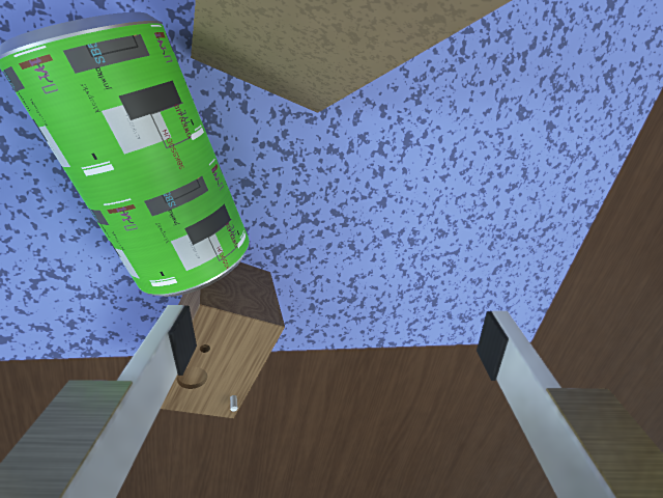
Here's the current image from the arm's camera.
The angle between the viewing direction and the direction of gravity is 31°.
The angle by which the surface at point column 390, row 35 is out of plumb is 18°.
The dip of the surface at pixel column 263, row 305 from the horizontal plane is 90°.
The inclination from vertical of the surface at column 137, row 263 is 54°.
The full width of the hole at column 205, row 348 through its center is 0.2 inches.
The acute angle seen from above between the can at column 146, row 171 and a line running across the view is 76°.
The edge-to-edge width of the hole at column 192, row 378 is 0.7 inches.
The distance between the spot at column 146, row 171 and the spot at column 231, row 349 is 4.2 inches.
